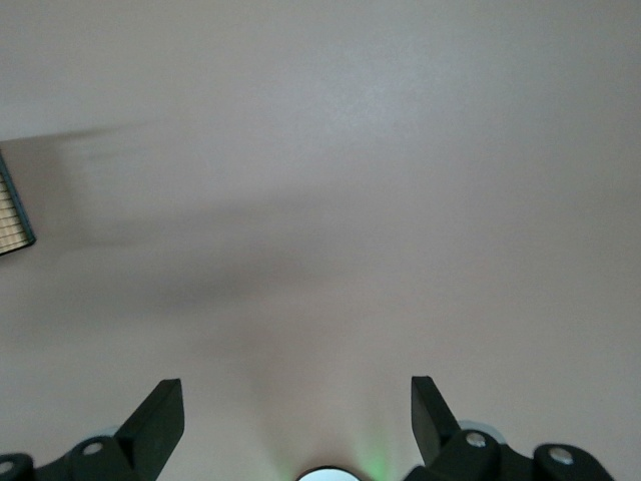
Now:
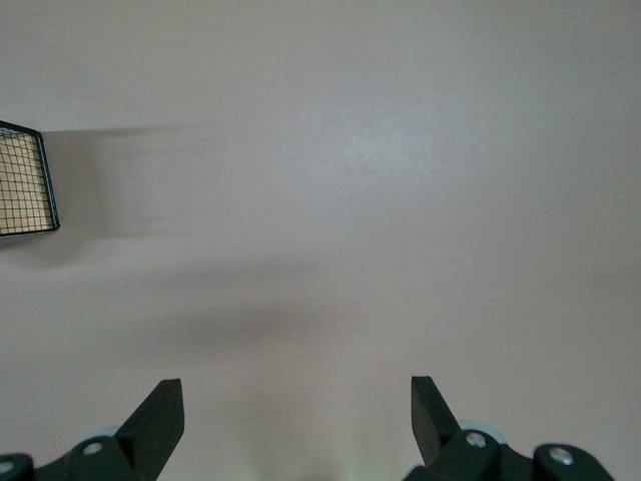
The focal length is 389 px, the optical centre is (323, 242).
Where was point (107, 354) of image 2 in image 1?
[106, 361]
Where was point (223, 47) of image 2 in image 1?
[180, 27]
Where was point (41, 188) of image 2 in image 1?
[8, 204]
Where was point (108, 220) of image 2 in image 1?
[85, 229]
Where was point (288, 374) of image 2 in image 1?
[289, 365]
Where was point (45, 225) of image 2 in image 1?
[19, 243]
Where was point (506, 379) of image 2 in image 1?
[509, 351]
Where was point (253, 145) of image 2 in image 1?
[226, 135]
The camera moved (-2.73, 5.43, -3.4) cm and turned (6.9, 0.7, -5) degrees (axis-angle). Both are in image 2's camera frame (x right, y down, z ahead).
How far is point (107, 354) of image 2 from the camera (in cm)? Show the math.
Same point in image 1: (106, 361)
Lens distortion: small
Without the rotation = (106, 361) rotated by (-6.9, -0.7, 5) degrees = (78, 394)
Parallax in y = 394 - 354 = 40 px
Pixels from centre = 394 - 242 = 152 px
Depth = (focal length · move down - pixels from centre · move ahead) / parallax = (389 · 5.43 - 152 · (-3.4)) / 40 = (2112.27 - (-516.8)) / 40 = 2629.07 / 40 = 65.7 cm
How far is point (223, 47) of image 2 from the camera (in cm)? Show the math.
Same point in image 1: (180, 27)
Lens distortion: small
Without the rotation = (180, 27) rotated by (-6.9, -0.7, 5) degrees = (199, 73)
Parallax in y = 73 - 47 = 26 px
Pixels from centre = 73 - 242 = -169 px
Depth = (focal length · move down - pixels from centre · move ahead) / parallax = (389 · 5.43 - (-169) · (-3.4)) / 26 = (2112.27 - 574.6) / 26 = 1537.67 / 26 = 59.1 cm
